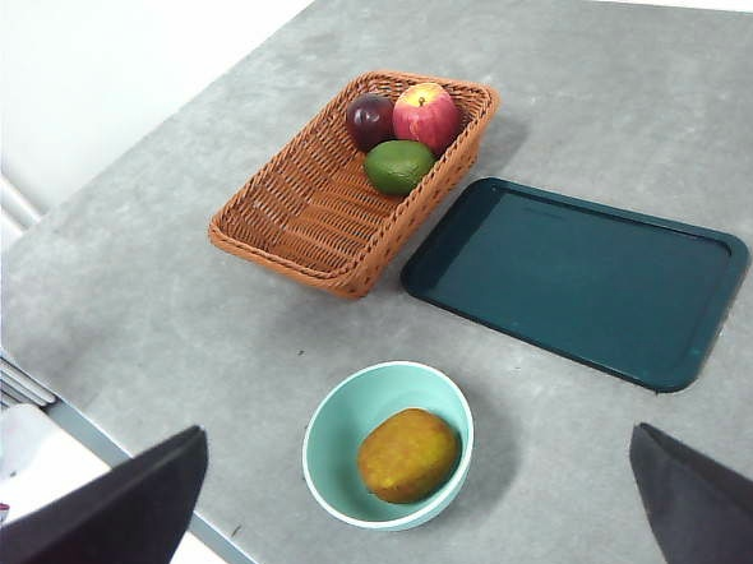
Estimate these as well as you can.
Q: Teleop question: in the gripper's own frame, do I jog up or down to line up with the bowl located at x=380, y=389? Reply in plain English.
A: In the end effector's frame, pointing straight at the bowl located at x=380, y=389 requires the gripper to move down.
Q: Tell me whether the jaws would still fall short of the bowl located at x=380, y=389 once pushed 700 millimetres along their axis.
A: nope
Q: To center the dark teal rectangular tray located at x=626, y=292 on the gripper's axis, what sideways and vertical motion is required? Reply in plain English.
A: To line the gripper up with the dark teal rectangular tray located at x=626, y=292 in its own frame, it should move 171 millimetres right and 92 millimetres down.
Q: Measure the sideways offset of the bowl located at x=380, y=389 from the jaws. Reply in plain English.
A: Measured sideways from the fingers, the position of the bowl located at x=380, y=389 is 30 millimetres left.
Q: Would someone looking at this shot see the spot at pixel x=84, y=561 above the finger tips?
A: Nope.
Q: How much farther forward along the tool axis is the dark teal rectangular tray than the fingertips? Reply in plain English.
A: The approach depth from the fingertips to the dark teal rectangular tray is about 344 millimetres.
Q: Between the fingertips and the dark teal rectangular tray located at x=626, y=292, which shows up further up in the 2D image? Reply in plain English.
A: In the 2D image, the dark teal rectangular tray located at x=626, y=292 appears further up.
